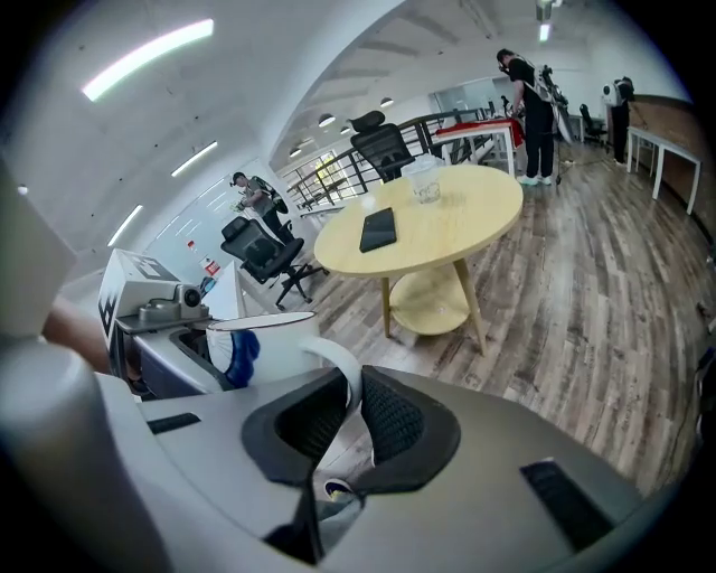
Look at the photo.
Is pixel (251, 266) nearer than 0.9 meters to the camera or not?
no

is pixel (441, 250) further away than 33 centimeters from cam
no

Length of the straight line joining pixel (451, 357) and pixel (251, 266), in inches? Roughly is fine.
71 inches

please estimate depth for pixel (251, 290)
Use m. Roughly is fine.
0.75 meters

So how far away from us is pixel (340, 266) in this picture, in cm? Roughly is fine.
33 centimeters

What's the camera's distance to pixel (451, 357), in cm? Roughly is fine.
72 centimeters

